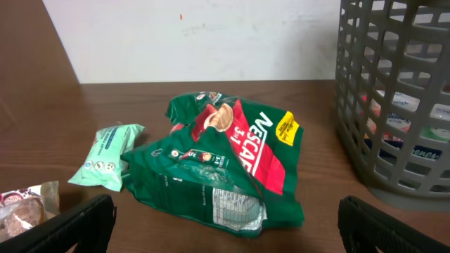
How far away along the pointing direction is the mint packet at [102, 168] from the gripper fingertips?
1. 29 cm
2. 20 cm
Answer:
2.
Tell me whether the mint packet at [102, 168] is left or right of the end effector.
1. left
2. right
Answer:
1.
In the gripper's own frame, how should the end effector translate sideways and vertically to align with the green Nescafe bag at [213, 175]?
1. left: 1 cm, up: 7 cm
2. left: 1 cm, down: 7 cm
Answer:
2.
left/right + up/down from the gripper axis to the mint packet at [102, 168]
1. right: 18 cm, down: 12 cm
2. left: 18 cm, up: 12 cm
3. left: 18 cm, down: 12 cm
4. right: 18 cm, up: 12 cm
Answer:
3.
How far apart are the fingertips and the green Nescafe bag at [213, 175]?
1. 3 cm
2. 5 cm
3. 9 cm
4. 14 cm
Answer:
4.
